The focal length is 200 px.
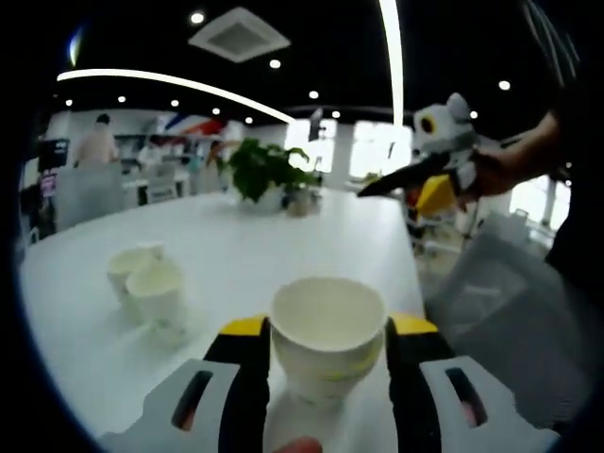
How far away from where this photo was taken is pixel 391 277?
15.44 inches

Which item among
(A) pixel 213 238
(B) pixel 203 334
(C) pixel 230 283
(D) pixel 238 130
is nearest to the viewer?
(B) pixel 203 334

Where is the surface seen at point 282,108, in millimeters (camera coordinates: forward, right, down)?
(4789, -1115, -3463)

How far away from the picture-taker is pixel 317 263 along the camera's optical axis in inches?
16.63

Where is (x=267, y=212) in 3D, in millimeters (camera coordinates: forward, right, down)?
(806, -226, -79)

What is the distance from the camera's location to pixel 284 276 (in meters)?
0.360

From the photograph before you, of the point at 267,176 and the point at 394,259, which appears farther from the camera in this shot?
the point at 267,176

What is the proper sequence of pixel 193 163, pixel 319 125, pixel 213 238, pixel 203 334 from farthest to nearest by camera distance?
pixel 193 163
pixel 319 125
pixel 213 238
pixel 203 334

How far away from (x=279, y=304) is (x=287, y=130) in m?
6.361

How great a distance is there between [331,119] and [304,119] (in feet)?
2.795

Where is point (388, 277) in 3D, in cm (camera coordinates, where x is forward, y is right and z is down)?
(39.1, 13.5, 9.4)

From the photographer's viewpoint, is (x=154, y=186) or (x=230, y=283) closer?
(x=230, y=283)

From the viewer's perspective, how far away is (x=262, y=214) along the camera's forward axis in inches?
30.21

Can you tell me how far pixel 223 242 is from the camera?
46.9cm

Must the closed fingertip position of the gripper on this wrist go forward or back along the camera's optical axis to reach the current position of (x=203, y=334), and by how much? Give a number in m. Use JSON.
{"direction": "forward", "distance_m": 0.067}

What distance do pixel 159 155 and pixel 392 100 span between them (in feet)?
18.945

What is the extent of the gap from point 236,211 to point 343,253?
0.518 metres

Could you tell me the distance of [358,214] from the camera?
3.195 feet

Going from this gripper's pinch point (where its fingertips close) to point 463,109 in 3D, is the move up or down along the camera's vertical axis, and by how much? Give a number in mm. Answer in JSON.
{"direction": "up", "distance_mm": 208}

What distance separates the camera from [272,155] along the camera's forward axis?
0.707 meters

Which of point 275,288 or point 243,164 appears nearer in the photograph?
point 275,288

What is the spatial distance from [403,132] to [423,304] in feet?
18.103

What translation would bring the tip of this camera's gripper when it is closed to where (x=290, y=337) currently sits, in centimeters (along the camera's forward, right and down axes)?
(-3.7, -1.3, 0.1)

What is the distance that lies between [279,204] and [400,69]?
260.9 centimetres

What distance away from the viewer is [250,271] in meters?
0.357

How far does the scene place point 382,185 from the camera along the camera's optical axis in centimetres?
27.4

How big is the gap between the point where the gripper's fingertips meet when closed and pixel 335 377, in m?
0.047
